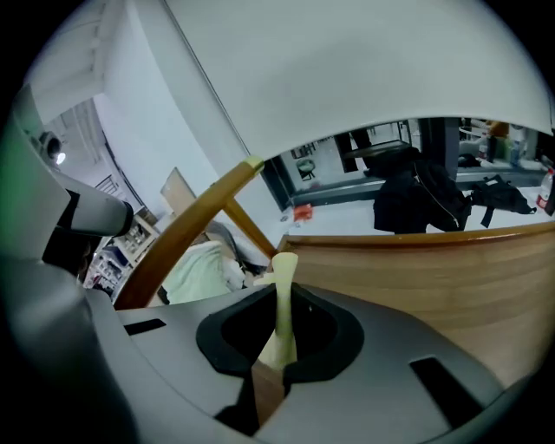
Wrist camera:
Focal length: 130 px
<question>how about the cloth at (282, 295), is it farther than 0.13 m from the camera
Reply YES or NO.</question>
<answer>NO</answer>
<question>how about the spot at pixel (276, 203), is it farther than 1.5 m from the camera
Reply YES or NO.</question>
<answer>NO</answer>
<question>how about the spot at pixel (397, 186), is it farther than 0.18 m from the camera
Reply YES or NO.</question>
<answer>YES</answer>
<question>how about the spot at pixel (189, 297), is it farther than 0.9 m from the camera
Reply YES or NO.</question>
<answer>NO</answer>
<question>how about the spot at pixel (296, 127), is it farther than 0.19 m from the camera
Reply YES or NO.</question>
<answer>YES</answer>
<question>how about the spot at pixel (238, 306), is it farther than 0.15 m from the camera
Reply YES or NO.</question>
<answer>NO</answer>
